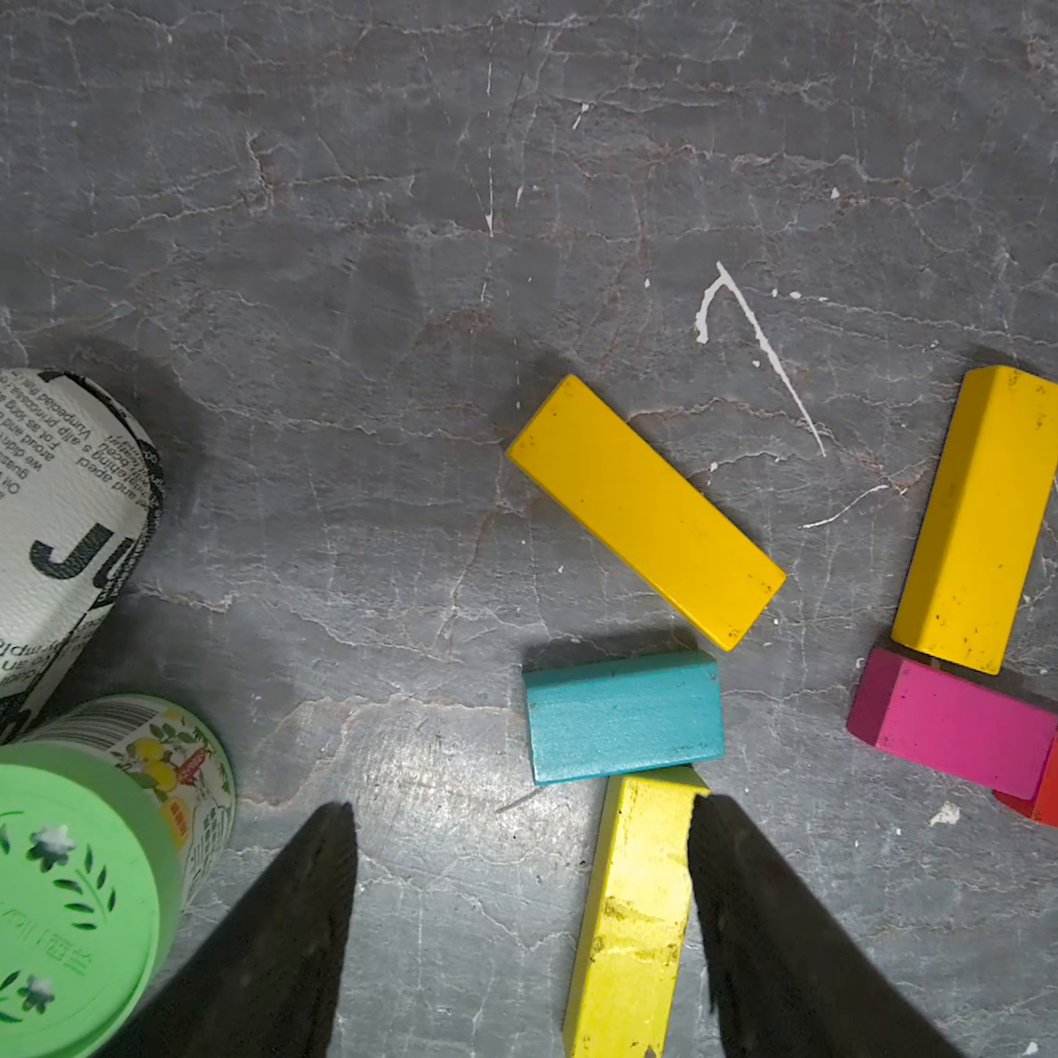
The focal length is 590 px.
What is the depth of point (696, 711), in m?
0.185
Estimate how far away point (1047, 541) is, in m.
0.211
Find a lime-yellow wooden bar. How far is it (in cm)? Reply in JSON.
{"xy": [634, 914], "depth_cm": 18.6}
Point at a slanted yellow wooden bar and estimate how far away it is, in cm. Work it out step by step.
Pixel: (647, 509)
Edges: (537, 412), (759, 615)
Apparent size = √((759 - 537)² + (615 - 412)²) = 301 px
True size ≈ 9.1 cm
Depth = focal length · true size / apparent size = 590 · 9.1 / 301 = 17.8 cm
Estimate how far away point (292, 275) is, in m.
0.183
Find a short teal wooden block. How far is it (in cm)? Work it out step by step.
Pixel: (625, 716)
Edges: (529, 729), (722, 701)
Apparent size = √((722 - 529)² + (729 - 701)²) = 195 px
True size ≈ 6.1 cm
Depth = focal length · true size / apparent size = 590 · 6.1 / 195 = 18.5 cm
